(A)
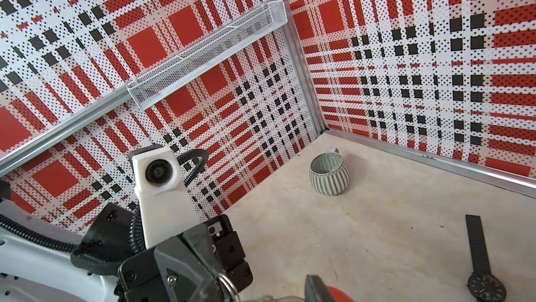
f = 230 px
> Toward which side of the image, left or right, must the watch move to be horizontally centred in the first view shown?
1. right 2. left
2
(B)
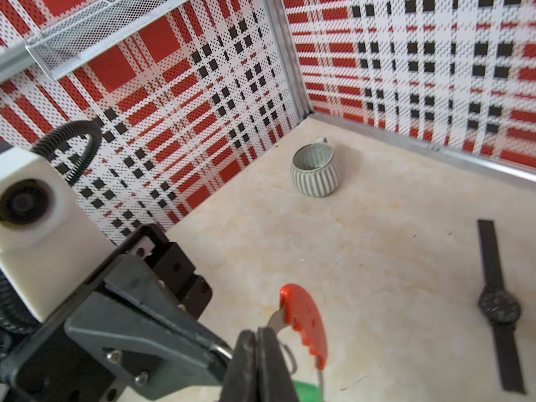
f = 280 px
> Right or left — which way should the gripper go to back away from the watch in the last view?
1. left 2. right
1
